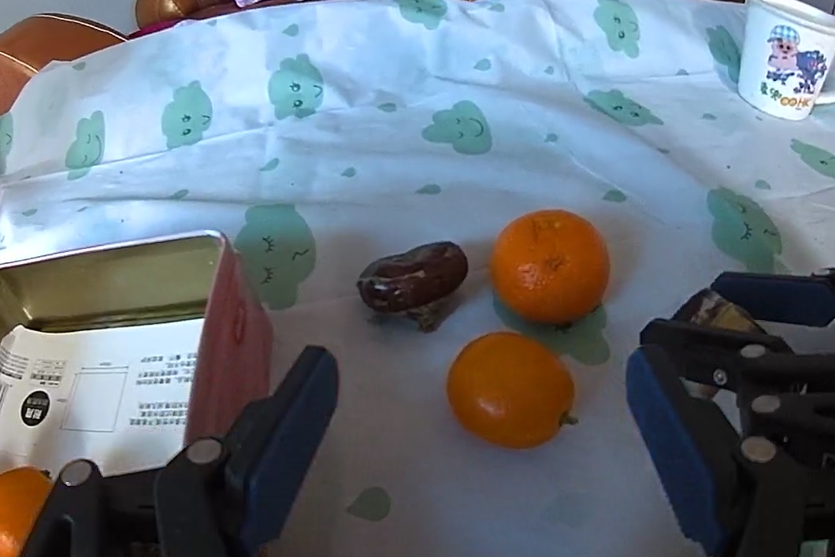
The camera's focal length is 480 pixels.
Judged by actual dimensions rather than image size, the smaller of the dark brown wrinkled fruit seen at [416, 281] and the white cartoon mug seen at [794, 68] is the dark brown wrinkled fruit.
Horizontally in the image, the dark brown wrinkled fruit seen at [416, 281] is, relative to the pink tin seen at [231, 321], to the right.
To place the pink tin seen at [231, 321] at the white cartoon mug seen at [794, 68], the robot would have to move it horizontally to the right in the image.
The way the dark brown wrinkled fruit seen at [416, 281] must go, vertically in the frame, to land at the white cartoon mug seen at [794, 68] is up.
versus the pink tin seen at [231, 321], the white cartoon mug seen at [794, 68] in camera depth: farther
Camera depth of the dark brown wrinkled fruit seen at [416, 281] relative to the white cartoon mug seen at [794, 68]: closer.
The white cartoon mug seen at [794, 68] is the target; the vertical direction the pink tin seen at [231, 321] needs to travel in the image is up.
